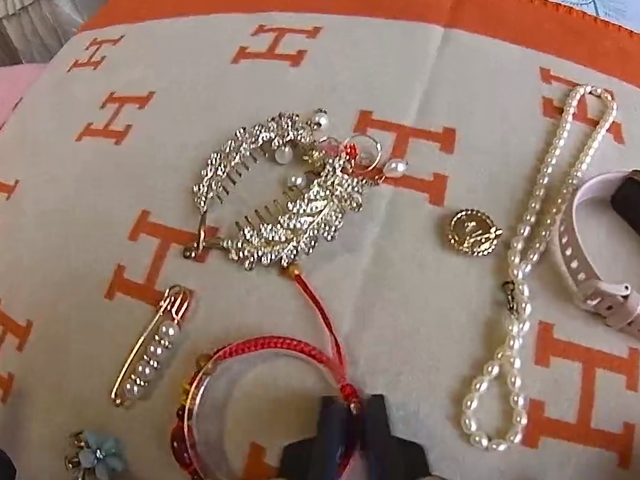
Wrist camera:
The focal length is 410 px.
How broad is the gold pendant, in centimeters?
2.0 cm

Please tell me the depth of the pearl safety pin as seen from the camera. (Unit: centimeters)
14.4 cm

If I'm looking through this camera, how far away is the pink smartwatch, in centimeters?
13.9 cm

